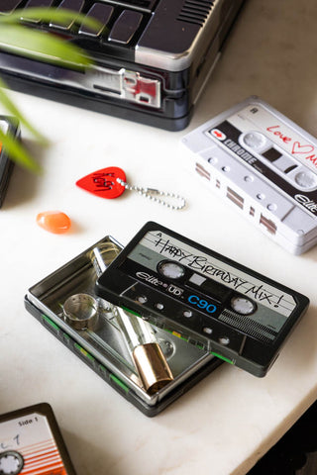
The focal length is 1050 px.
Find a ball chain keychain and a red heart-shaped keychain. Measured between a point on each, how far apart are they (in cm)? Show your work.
Ball chain keychain: at (119, 184), depth: about 64.8 cm
Red heart-shaped keychain: at (104, 182), depth: about 64.8 cm
Offset across the image: about 0.9 cm
Depth offset = 64.8 - 64.8 = 0.0 cm
Distance = sqrt(offset across the image^2 + depth offset^2) = sqrt(0.9^2 + 0.0^2) = 0.9 cm
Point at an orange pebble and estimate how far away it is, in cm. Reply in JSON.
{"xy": [53, 222], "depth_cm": 62.3}
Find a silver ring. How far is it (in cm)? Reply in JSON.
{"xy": [80, 311], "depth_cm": 58.3}
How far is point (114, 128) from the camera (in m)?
0.684
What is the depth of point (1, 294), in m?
0.596
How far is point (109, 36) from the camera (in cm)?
64.2
